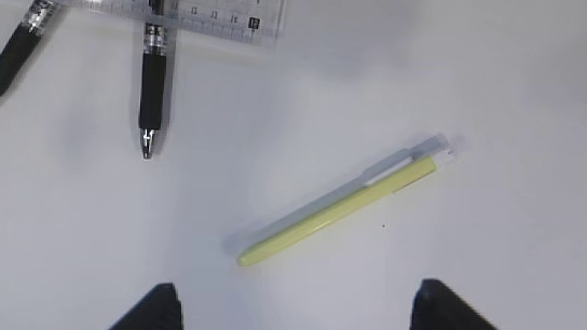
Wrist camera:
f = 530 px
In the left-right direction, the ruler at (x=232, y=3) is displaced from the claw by 2.6 centimetres left.
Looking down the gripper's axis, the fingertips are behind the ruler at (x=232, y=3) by 17.5 centimetres.
